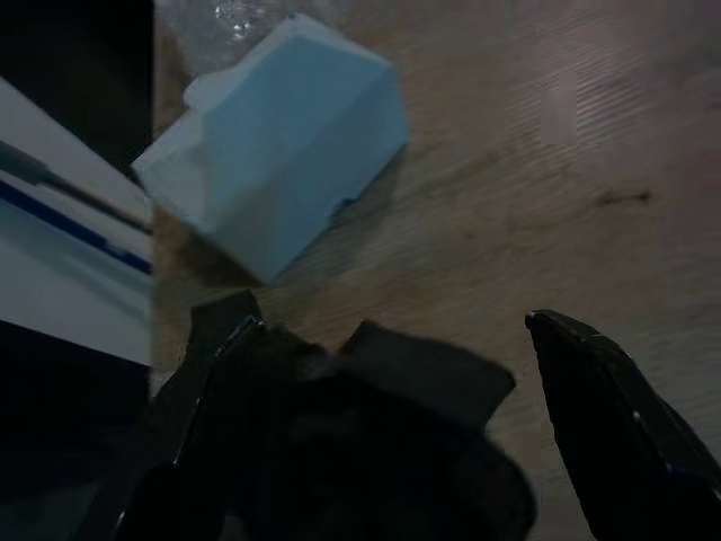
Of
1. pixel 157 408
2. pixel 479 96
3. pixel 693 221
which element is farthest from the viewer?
pixel 479 96

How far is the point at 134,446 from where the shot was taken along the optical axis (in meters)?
0.066

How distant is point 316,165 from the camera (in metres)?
0.194

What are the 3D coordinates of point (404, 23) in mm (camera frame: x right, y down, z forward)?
(22, -135, 254)

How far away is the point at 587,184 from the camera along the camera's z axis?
0.179 meters

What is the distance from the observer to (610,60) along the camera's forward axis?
7.89 inches

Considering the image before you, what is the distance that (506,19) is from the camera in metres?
0.231

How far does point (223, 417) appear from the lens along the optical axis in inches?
3.12

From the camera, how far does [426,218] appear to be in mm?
197

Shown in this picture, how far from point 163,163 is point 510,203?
13.8cm

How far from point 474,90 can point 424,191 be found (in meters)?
0.059

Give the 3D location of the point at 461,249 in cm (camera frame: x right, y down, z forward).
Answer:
(3.8, -0.7, 18.5)

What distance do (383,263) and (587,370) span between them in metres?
0.117

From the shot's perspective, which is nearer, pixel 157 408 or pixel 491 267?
pixel 157 408

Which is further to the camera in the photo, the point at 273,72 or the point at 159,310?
the point at 159,310

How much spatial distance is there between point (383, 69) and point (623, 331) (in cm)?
13.4

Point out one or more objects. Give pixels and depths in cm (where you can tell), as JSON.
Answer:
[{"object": "dark crumpled mass", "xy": [371, 441]}, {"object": "white box", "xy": [282, 191], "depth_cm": 19.2}]

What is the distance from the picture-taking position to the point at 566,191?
0.181m
